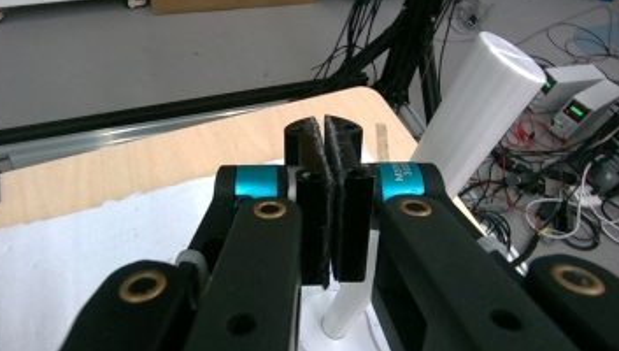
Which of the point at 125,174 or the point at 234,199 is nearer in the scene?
the point at 234,199

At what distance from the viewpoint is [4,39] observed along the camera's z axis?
1.395 m

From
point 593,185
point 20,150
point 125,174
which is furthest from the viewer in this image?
point 593,185

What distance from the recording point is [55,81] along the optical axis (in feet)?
4.252

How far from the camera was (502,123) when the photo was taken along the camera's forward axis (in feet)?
0.337

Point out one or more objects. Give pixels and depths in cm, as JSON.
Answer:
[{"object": "post", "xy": [481, 106], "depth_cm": 10.0}]

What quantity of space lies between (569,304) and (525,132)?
1.539 meters

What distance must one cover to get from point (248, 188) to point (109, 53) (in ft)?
5.203

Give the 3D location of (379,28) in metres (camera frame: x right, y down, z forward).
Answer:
(0.303, -0.639, 1.669)

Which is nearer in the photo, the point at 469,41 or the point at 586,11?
the point at 469,41

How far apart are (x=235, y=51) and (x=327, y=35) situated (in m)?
0.398

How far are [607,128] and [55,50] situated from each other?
6.219 feet

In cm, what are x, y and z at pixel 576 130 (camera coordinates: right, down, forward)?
(90.2, -15.2, 133.4)

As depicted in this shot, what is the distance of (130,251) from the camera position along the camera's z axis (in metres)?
0.316

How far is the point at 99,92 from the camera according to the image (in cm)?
129.0

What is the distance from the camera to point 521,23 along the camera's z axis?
1852mm

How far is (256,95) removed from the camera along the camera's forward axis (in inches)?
53.23

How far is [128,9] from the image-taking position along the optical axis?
1578mm
